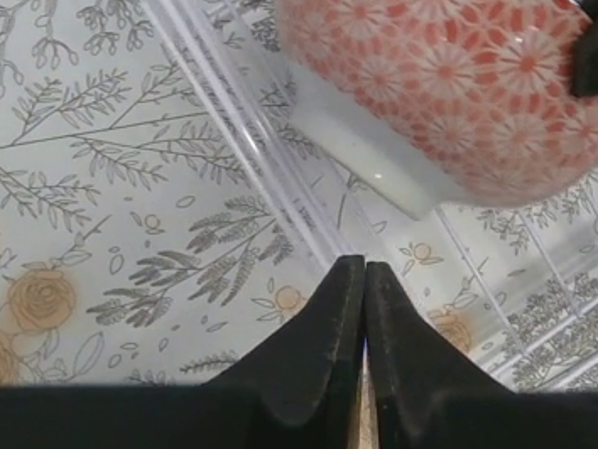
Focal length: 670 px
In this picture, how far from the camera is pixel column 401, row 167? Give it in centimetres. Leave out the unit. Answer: 17
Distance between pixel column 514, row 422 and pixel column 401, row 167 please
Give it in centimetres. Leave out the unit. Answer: 14
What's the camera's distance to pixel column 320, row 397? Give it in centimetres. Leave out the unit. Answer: 7
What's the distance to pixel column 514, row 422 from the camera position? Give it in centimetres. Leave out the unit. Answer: 3
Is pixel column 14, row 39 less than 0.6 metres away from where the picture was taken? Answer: Yes.
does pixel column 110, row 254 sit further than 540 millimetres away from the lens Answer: No.
